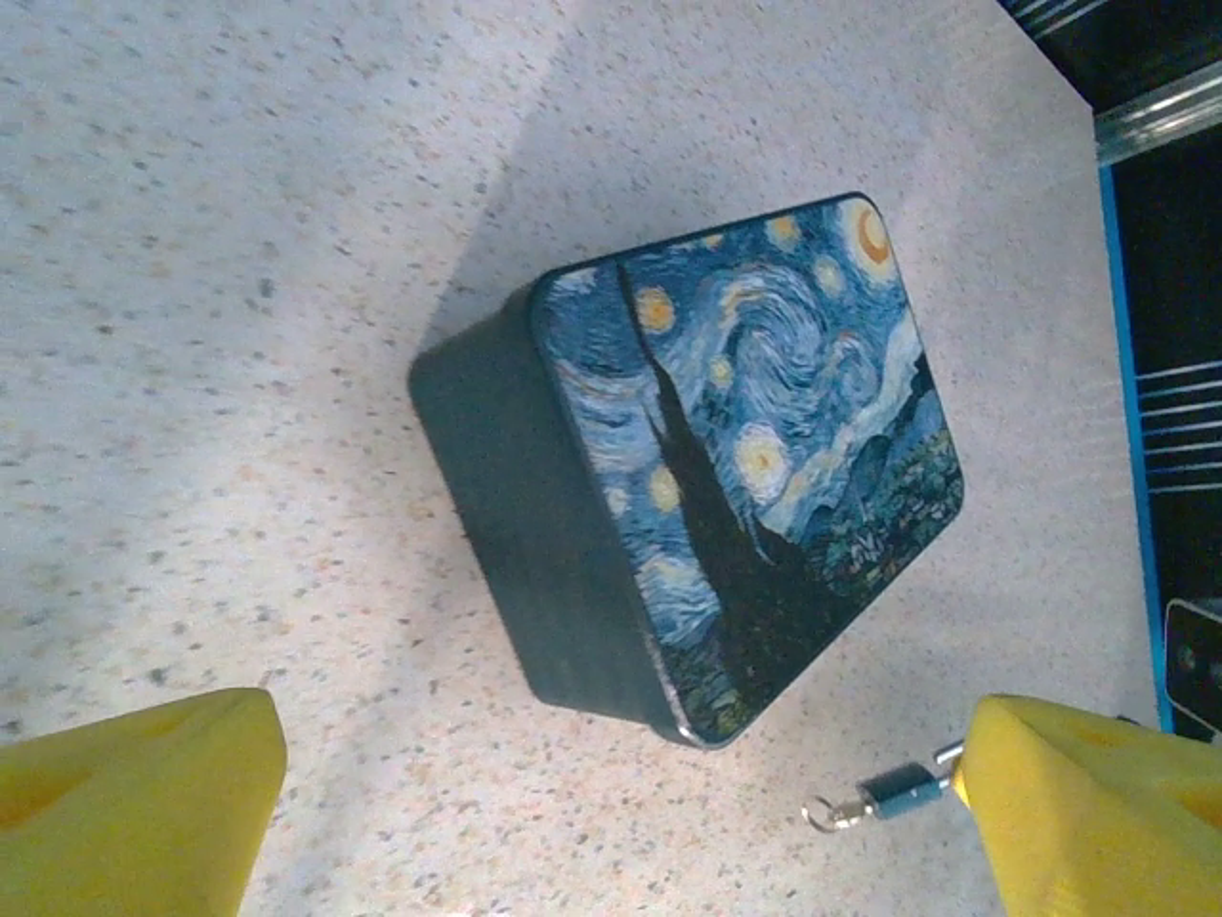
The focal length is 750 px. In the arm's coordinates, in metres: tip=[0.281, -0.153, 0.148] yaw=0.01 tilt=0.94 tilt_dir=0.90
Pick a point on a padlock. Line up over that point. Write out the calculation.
Padlock: pixel (894, 788)
Going straight down, the gripper lands at: (285, 666)
Offset right in the picture: about 0.205 m
Offset up in the picture: about -0.048 m
Picture right, in the arm's axes = (cos(yaw), sin(yaw)) = (cos(0.01), sin(0.01)) = (1.000, 0.010)
Picture up, in the arm's axes = (-sin(yaw), cos(yaw)) = (-0.010, 1.000)
Move = offset right * picture right + offset up * picture up = 0.205 * (1.000, 0.010) + (-0.048) * (-0.010, 1.000) = (0.205, -0.046) m
Goal = tip + move = (0.281, -0.153) + (0.205, -0.046) = (0.486, -0.199) m
Length of the move = sqrt(0.205^2 + (-0.046)^2) = 0.210 m
Lined up before the move (within 0.02 m)? 0.210 >= 0.02, so no
